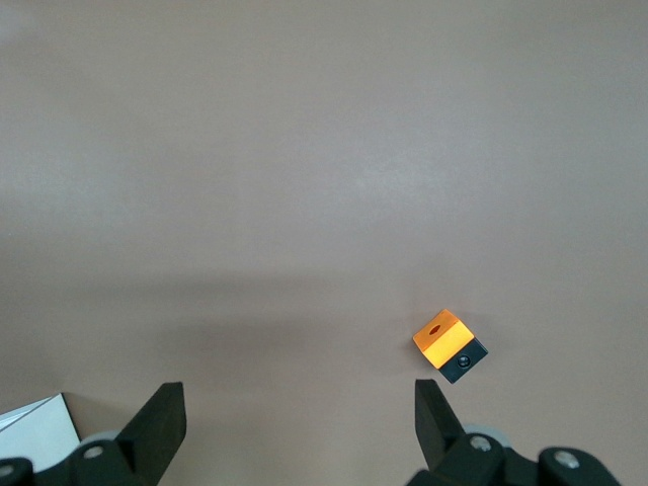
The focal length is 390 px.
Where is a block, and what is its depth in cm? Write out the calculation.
Location: (449, 344)
Endpoints: (428, 322), (470, 368)
Apparent span = √((470 - 428)² + (368 - 322)²) = 62 px
True span ≈ 9.1 cm
Depth = focal length · true span / apparent span = 390 · 9.1 / 62 = 57.2 cm
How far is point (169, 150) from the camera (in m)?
0.618
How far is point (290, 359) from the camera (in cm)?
64.1
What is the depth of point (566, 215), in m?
0.615
